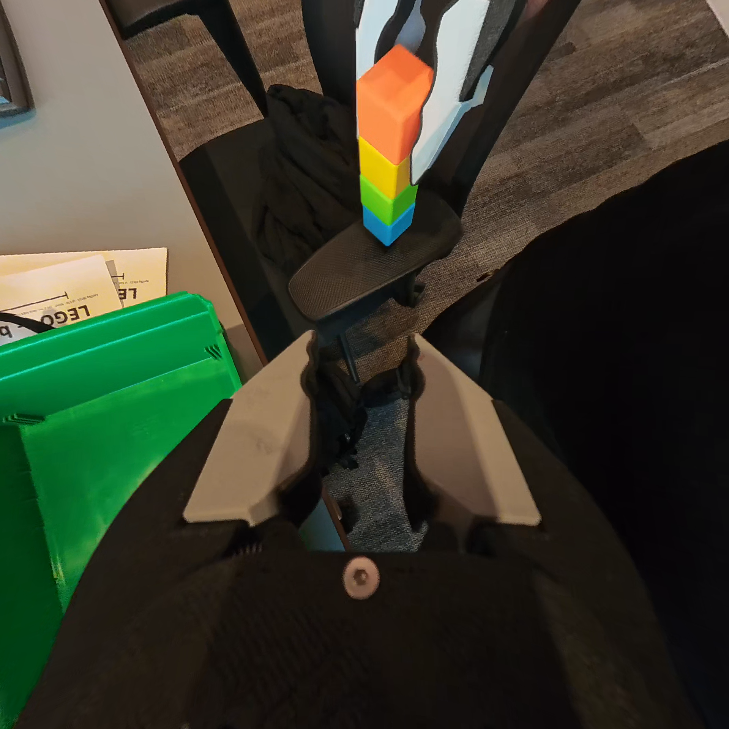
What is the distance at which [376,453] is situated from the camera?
39.81 inches

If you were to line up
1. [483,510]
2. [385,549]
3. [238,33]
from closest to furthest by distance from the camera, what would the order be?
1. [483,510]
2. [238,33]
3. [385,549]

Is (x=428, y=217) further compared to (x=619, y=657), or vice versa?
(x=428, y=217)

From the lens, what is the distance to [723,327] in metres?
0.124

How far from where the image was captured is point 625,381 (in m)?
0.154

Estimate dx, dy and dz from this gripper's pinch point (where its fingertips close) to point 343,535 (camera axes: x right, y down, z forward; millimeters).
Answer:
(-19, 171, 127)

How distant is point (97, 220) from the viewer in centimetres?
31.5

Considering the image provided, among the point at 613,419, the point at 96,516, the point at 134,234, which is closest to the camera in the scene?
the point at 613,419

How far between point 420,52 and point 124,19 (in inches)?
17.04

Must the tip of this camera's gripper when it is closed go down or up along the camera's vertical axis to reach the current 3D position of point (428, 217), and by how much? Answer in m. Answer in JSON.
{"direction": "up", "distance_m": 0.175}

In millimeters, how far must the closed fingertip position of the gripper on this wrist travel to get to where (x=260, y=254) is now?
568

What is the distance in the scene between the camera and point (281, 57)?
4.244 ft

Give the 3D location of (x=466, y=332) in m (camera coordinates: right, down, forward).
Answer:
(0.105, -0.033, 0.313)

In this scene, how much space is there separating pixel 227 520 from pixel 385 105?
24.1 cm

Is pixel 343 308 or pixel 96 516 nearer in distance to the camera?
pixel 96 516

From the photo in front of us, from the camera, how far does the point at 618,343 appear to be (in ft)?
0.535

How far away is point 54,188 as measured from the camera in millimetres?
320

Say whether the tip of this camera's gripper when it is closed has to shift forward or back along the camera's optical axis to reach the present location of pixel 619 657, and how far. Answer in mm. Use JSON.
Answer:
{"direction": "back", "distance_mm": 109}

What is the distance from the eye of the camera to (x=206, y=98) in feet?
4.069

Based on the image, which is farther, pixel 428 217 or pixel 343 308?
pixel 428 217

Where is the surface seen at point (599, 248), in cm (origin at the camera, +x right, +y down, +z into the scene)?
(14.9, -7.3, 19.4)

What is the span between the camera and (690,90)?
1.313 metres

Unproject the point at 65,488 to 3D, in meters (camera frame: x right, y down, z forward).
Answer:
(-0.247, 0.103, 0.252)

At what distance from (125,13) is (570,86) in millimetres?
1642

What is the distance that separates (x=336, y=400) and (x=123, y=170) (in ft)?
1.514

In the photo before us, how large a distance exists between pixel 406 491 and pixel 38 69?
591 millimetres

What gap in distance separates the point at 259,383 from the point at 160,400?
0.762 feet
